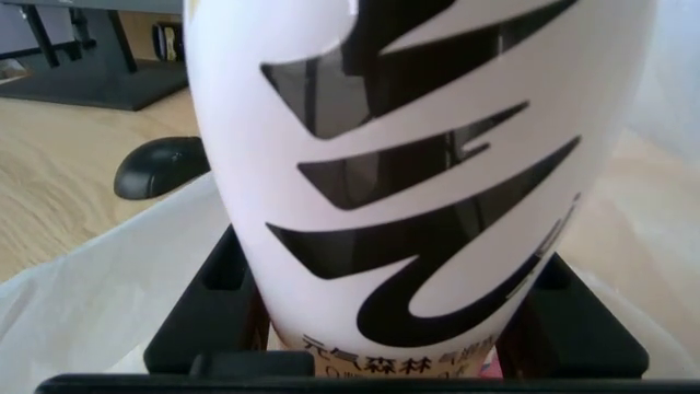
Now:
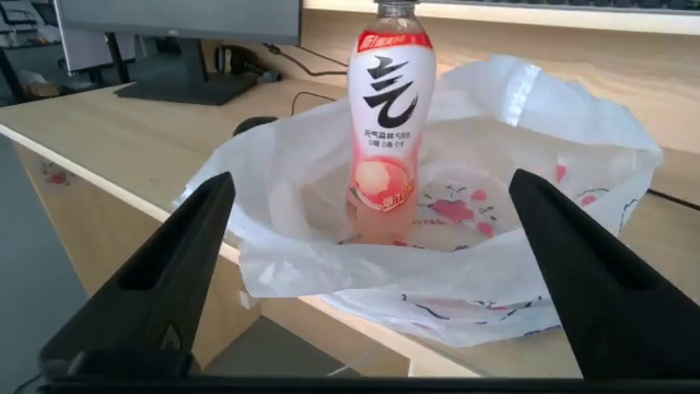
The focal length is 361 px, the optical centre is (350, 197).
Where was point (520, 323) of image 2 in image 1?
out of view
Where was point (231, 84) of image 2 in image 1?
[164, 78]
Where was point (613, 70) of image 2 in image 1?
out of view
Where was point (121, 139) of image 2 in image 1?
out of view
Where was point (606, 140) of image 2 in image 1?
out of view
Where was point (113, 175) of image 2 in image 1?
out of view
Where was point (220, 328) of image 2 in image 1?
hidden
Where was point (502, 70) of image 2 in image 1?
out of view
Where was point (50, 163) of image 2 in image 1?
out of view
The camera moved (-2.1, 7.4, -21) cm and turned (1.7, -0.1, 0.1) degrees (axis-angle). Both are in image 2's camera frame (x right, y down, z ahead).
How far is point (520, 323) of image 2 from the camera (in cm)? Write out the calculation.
Same point in image 1: out of view, so can't triangulate
Depth ≈ 21.3 cm
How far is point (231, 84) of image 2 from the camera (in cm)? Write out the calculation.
Same point in image 1: (164, 78)
Lens distortion: small
Without the rotation = (164, 78) rotated by (-1.7, 0.1, -0.1) degrees = (166, 90)
Parallax in x = 166 − 231 = -65 px
Pixels from centre = 166 − 350 = -184 px
Depth = (focal length × move right − pixels from centre × move ahead) / parallax = (361 × (-2.1) − (-184) × (-21)) / (-65) = (-758.1 − 3864) / (-65) = -4622.1 / (-65) = 71.1 cm
